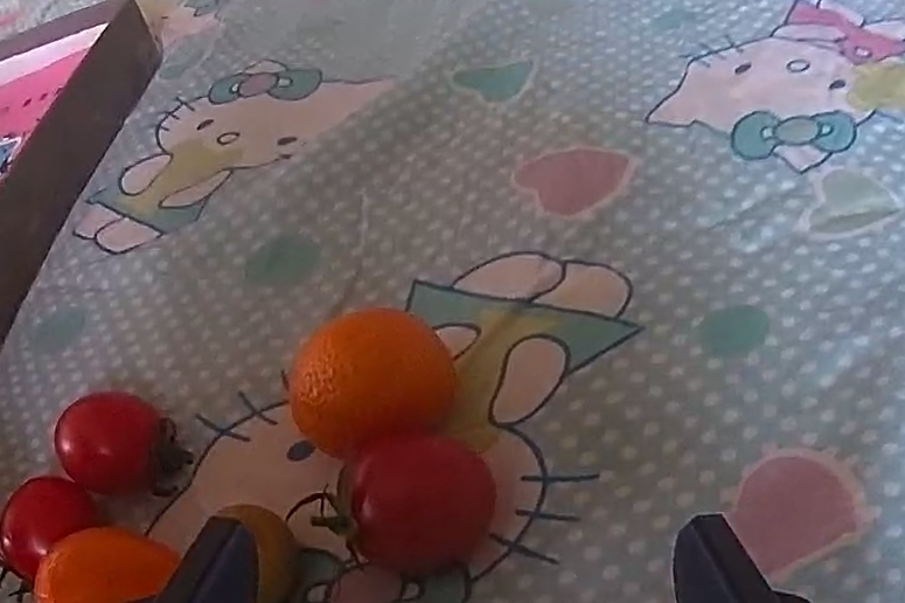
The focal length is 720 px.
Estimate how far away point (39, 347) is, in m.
0.209
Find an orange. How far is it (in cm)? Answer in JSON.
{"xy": [371, 372], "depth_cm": 15.4}
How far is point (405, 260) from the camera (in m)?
0.204
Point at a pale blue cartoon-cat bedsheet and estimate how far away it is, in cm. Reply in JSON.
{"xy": [858, 203], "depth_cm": 18.0}
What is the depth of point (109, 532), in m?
0.142
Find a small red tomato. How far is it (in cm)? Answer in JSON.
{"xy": [423, 493], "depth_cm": 14.0}
